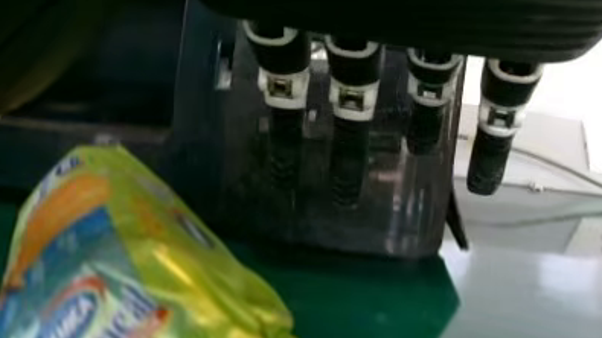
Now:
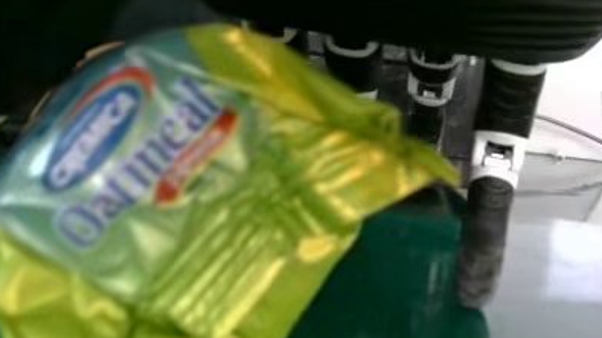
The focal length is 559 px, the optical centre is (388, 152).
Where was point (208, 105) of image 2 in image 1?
[146, 303]
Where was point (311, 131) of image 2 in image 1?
[222, 327]
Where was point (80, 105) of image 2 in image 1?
[53, 305]
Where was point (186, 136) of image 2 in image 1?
[133, 323]
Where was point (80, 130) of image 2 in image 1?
[55, 324]
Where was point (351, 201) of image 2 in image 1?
out of view
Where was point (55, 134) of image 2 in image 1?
[37, 325]
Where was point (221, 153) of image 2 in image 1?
[160, 335]
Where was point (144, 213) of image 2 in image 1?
out of view
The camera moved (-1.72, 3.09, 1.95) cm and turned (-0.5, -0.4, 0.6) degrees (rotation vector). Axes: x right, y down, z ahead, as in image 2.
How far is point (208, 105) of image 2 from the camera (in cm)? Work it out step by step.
In image 1: (146, 303)
Lens distortion: too large to triangulate
Depth ≈ 6.6 cm
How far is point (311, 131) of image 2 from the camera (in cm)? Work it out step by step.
In image 1: (222, 327)
Lens distortion: too large to triangulate
Depth ≈ 6.8 cm
